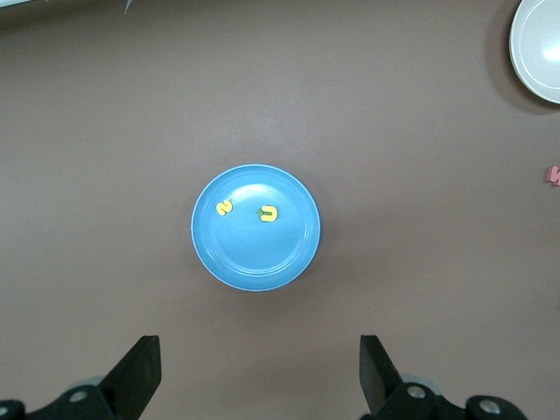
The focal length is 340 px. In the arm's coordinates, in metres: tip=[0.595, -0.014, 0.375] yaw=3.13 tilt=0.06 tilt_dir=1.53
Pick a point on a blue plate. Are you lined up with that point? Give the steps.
Blue plate: pixel (255, 225)
Where the gripper would land: (276, 218)
Error right in the image ≈ -0.033 m
Error up in the image ≈ -0.010 m
Image right, in the arm's axes = (cos(yaw), sin(yaw)) = (cos(3.13), sin(3.13)) = (-1.000, 0.012)
Image up, in the arm's axes = (-sin(yaw), cos(yaw)) = (-0.012, -1.000)
Move = error right × image right + error up × image up = -0.033 × (-1.000, 0.012) + (-0.010) × (-0.012, -1.000) = (0.033, 0.010) m
New position = tip + move = (0.595, -0.014) + (0.033, 0.010) = (0.628, -0.004) m
Distance to move = √(0.033² + 0.010²) = 0.034 m
Lined up (within 0.02 m)? 0.034 ≥ 0.02, so no
